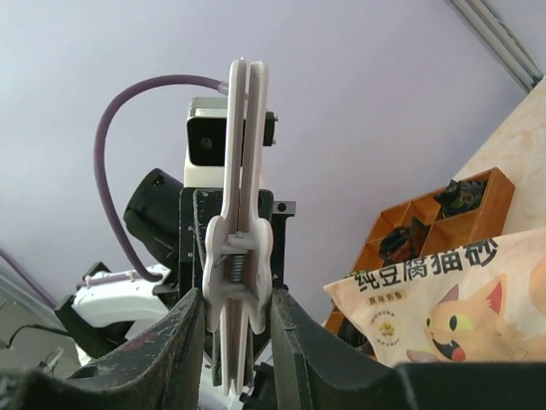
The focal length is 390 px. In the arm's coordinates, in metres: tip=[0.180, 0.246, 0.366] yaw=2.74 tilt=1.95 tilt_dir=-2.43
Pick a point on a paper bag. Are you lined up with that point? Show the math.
Paper bag: at (487, 301)
Spot straight below the gripper: (240, 294)
Error right in the image ≈ 0.084 m
Error up in the image ≈ 0.166 m
Image right, in the arm's axes = (cos(yaw), sin(yaw)) = (cos(2.74), sin(2.74)) = (-0.920, 0.391)
Image up, in the arm's axes = (-sin(yaw), cos(yaw)) = (-0.391, -0.920)
Move = error right · image right + error up · image up = 0.084 · (-0.920, 0.391) + 0.166 · (-0.391, -0.920) = (-0.142, -0.120) m
New position = tip + move = (0.180, 0.246) + (-0.142, -0.120) = (0.038, 0.126) m
Distance to move = √((-0.142)² + (-0.120)²) = 0.186 m
Lined up (within 0.02 m)? 0.186 ≥ 0.02, so no
